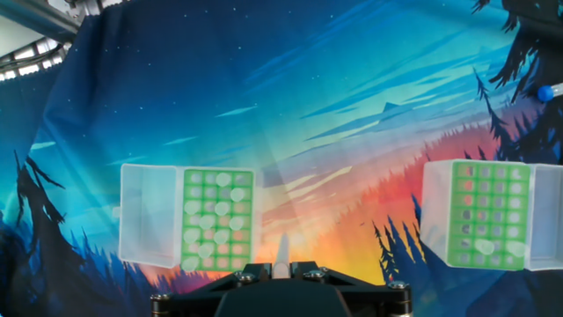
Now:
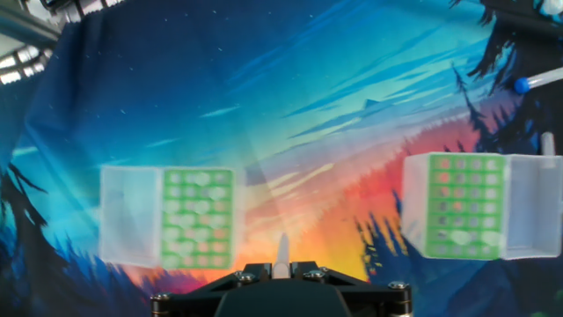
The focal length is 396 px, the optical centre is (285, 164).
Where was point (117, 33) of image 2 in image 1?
[137, 30]
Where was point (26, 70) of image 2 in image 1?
[44, 62]
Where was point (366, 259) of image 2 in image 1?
[384, 265]
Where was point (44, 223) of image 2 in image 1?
[61, 219]
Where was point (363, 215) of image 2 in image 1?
[381, 220]
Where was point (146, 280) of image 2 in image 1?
[163, 280]
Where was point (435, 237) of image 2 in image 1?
[457, 245]
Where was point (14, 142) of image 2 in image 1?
[32, 135]
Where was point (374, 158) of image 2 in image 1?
[393, 162]
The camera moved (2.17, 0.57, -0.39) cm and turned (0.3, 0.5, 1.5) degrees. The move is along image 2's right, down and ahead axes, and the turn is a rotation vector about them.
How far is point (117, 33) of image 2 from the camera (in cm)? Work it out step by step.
In image 1: (137, 30)
Lens distortion: small
Corrected for the turn = (137, 30) rotated by (-0.3, -0.5, -1.5) degrees = (130, 36)
Disparity in x = 130 - 117 = 13 px
Pixels from centre = 130 - 285 = -155 px
Depth = (focal length · move right - pixels from centre · move ahead) / disparity = (396 · 2.17 - (-155) · (-0.39)) / 13 = (859.32 - 60.45) / 13 = 798.87 / 13 = 61.5 cm
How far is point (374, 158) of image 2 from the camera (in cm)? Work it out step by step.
In image 1: (393, 162)
Lens distortion: small
Corrected for the turn = (393, 162) rotated by (-0.3, -0.5, -1.5) degrees = (389, 161)
Disparity in x = 389 - 374 = 15 px
Pixels from centre = 389 - 285 = 104 px
Depth = (focal length · move right - pixels from centre · move ahead) / disparity = (396 · 2.17 - 104 · (-0.39)) / 15 = (859.32 - (-40.56)) / 15 = 899.88 / 15 = 60.0 cm
